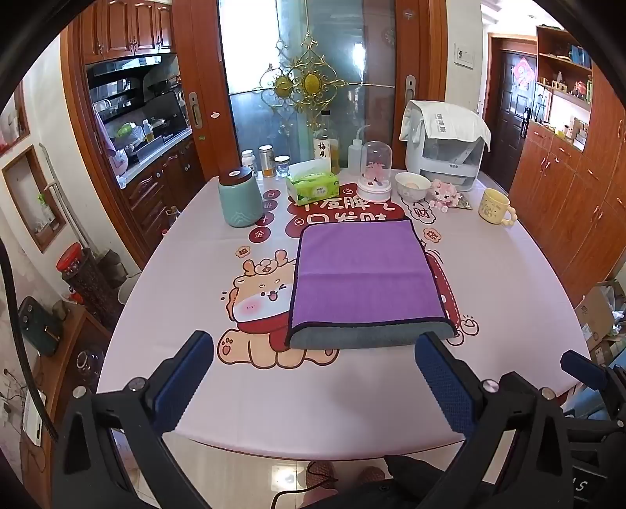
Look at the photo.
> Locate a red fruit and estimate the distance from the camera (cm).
no red fruit in view
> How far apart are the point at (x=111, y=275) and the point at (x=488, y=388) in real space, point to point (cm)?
181
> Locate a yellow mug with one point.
(x=495, y=206)
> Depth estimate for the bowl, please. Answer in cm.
67
